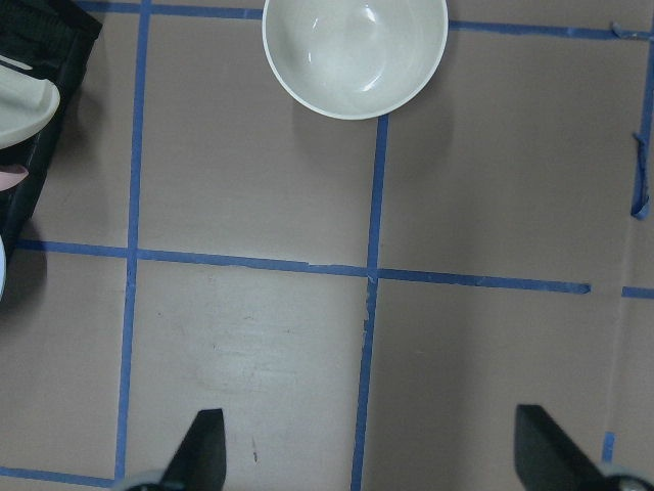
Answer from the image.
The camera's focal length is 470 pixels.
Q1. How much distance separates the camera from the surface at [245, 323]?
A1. Estimated at 474 mm.

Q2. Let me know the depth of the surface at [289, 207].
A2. Approximately 466 mm.

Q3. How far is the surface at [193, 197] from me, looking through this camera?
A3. It's roughly 471 mm from the lens.

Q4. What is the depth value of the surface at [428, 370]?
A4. Somewhere near 466 mm.

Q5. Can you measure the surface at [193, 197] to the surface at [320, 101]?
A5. Around 159 mm.

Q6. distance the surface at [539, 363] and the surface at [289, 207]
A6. Roughly 286 mm in a straight line.

